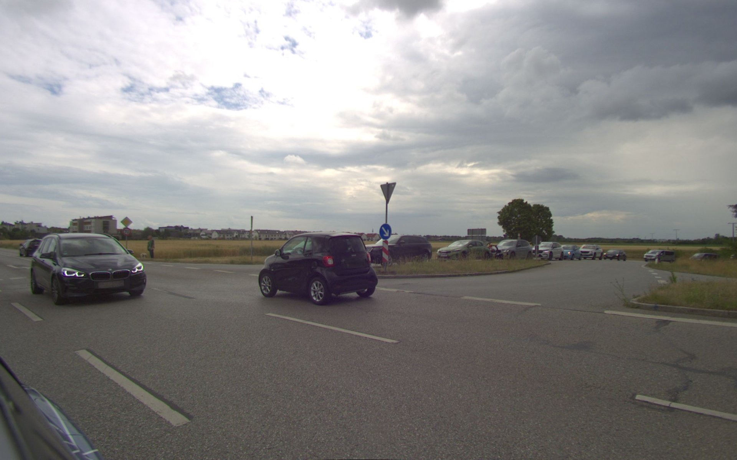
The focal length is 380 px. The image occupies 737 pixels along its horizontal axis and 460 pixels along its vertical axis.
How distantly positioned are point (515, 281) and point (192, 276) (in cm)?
1175

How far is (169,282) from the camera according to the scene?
13.0 metres

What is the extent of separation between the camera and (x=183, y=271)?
1734 cm

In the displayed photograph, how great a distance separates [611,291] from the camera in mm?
9744

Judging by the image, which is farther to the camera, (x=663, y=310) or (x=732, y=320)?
(x=663, y=310)

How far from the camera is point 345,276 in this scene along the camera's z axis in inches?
296

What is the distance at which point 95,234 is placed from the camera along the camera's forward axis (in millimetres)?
10778

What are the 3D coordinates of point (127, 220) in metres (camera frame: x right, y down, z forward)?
(-18.27, -0.60, 29.70)

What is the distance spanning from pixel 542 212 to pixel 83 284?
65.5 meters

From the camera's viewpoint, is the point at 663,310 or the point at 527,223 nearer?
the point at 663,310

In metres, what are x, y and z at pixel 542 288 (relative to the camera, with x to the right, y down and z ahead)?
(4.87, 1.56, 10.37)

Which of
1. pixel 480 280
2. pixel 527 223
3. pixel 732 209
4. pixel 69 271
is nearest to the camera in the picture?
pixel 69 271

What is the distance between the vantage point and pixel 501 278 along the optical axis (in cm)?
1372

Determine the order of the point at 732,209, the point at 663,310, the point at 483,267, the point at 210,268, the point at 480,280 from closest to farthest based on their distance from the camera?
the point at 663,310, the point at 480,280, the point at 483,267, the point at 210,268, the point at 732,209

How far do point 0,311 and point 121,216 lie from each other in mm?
24003

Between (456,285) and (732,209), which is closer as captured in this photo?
(456,285)

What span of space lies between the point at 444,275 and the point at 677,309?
7.54m

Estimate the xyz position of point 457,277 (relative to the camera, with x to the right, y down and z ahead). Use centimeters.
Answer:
(348, 175, 1406)

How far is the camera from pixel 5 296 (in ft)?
33.7

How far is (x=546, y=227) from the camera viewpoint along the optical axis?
6115 centimetres

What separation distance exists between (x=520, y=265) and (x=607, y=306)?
38.5 ft

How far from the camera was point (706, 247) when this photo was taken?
7355 centimetres

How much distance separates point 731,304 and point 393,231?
29.2 ft
